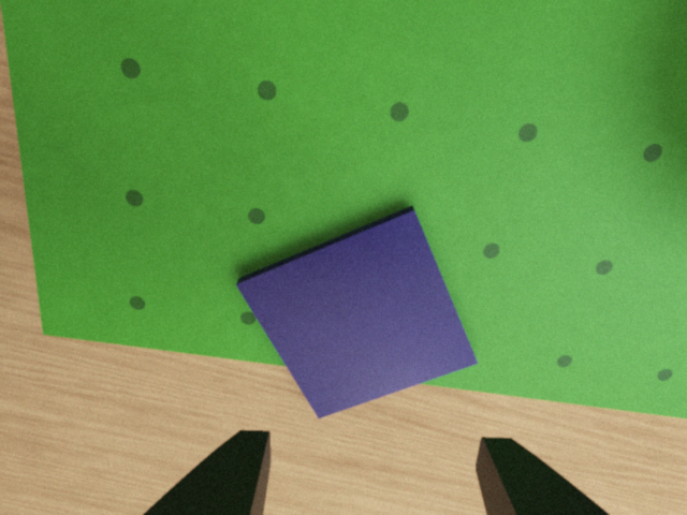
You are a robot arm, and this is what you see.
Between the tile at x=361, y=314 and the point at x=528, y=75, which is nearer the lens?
the point at x=528, y=75
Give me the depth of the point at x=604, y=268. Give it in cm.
approx. 15.6 centimeters
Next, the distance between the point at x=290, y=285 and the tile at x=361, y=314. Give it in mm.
approx. 25 millimeters
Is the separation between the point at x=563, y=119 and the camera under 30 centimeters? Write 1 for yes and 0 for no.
1
